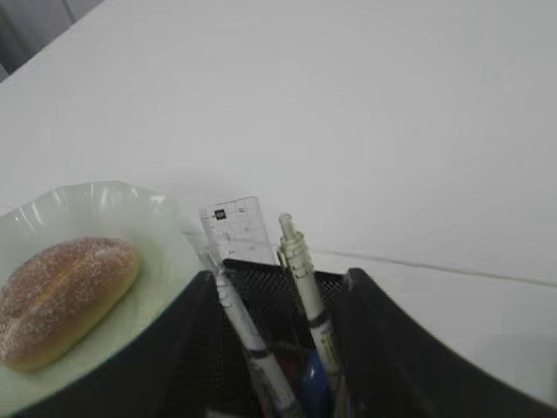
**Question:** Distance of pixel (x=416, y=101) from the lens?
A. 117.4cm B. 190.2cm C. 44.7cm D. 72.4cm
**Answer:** C

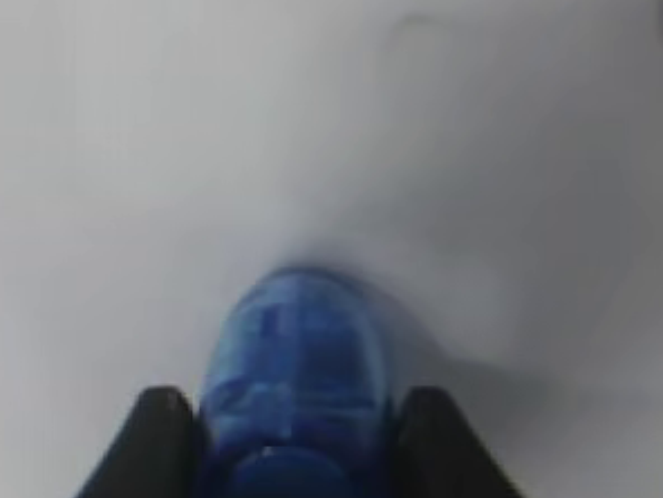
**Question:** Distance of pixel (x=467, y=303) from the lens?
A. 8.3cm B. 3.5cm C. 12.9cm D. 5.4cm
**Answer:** C

